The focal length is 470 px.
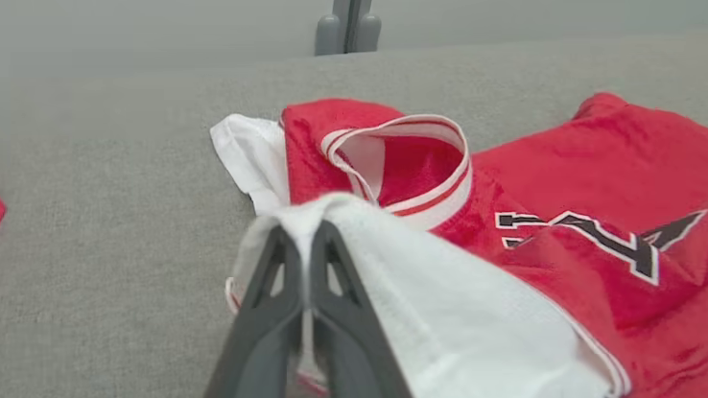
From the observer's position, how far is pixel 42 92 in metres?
0.387

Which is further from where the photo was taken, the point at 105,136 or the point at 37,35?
the point at 37,35

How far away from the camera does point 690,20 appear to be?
102.2 centimetres

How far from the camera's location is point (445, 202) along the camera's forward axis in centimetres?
24.6

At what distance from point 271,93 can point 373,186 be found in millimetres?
166

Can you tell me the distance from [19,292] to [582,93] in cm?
47.5

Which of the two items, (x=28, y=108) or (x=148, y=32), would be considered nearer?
(x=28, y=108)

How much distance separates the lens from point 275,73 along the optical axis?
0.434 m

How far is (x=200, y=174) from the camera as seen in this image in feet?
1.064

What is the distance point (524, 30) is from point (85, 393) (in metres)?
0.922

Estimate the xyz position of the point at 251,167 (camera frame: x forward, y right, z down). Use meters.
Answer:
(0.328, -0.073, -0.022)

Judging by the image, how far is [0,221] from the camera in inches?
11.11

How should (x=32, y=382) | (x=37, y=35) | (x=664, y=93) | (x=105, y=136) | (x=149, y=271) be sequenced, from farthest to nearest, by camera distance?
(x=37, y=35)
(x=664, y=93)
(x=105, y=136)
(x=149, y=271)
(x=32, y=382)

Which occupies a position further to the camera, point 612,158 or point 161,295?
point 612,158

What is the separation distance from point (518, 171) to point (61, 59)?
67.7 cm

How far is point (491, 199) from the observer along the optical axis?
0.308 meters

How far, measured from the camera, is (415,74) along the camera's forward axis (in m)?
0.451

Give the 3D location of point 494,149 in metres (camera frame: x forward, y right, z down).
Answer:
(0.355, 0.102, -0.037)

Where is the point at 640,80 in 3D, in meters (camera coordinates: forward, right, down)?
(0.485, 0.285, -0.119)

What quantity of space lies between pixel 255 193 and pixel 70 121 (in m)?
0.177

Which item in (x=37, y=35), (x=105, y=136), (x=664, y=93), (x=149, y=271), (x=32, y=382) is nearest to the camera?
(x=32, y=382)

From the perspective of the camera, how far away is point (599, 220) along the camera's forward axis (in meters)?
0.287

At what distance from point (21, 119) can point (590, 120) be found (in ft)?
1.468
